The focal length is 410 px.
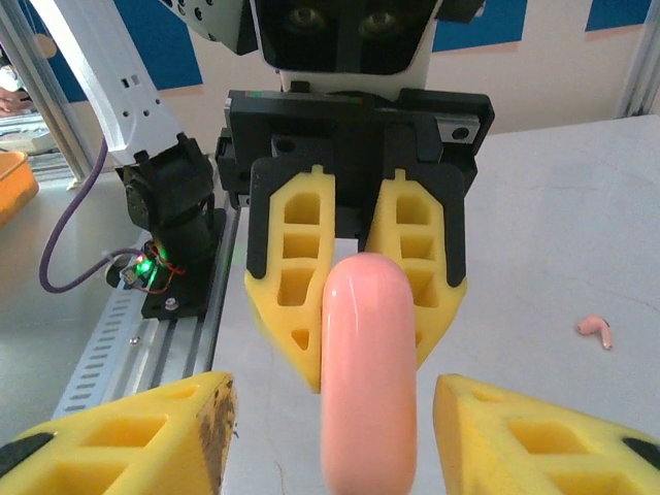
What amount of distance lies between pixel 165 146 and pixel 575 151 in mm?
586

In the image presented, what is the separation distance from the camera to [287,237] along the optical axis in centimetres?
11.9

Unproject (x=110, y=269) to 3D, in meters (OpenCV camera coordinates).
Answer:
(-0.268, 0.027, 0.498)

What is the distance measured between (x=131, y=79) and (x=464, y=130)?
1.033 ft

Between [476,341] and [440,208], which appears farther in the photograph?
[476,341]

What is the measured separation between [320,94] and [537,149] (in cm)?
60.0

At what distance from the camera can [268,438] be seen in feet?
1.017

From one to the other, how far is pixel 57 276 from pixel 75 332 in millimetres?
117

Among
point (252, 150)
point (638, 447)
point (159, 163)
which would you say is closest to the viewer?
point (638, 447)

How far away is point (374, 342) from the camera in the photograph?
84 mm

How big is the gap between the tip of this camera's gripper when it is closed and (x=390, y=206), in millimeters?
58

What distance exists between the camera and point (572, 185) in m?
0.543

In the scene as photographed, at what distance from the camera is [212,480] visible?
0.079m

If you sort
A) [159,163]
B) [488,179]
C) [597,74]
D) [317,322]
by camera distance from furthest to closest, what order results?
1. [597,74]
2. [488,179]
3. [159,163]
4. [317,322]

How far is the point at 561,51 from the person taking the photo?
68.3cm

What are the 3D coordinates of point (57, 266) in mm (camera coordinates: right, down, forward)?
(-348, 24, 516)

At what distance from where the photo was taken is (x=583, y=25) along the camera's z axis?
0.660 metres

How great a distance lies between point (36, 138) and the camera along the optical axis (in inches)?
32.55

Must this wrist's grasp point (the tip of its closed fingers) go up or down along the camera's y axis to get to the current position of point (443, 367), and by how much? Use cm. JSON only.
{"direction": "down", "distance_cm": 6.8}

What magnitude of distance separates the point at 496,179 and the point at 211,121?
478 millimetres

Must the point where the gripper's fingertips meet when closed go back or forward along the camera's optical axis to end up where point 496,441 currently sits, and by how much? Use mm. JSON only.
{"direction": "back", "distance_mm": 31}

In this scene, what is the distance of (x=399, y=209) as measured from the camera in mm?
130

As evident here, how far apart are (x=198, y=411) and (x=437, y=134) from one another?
0.359 ft

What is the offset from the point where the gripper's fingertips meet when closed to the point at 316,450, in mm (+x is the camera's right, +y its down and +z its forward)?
(-10, 117, 205)

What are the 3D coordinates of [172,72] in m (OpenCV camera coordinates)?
(-0.251, -0.283, 0.651)

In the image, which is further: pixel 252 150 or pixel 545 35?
pixel 545 35

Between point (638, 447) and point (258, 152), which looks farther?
point (258, 152)
